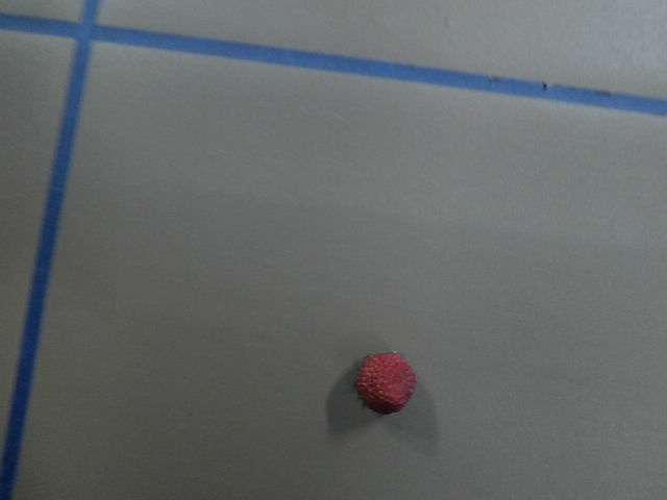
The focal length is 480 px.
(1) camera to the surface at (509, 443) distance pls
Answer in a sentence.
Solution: The camera is separated from the surface at (509, 443) by 10.3 in.
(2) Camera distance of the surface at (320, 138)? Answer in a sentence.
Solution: The surface at (320, 138) appears at a camera distance of 10.8 in.
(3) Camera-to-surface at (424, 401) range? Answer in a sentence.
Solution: The depth of the surface at (424, 401) is 10.4 in.
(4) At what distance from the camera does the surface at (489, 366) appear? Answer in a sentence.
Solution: The distance between the lens and the surface at (489, 366) is 10.4 in.
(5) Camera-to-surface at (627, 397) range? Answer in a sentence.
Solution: The surface at (627, 397) has a depth from the camera of 10.3 in.
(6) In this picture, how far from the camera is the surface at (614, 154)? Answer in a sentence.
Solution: The distance between the lens and the surface at (614, 154) is 10.6 in.
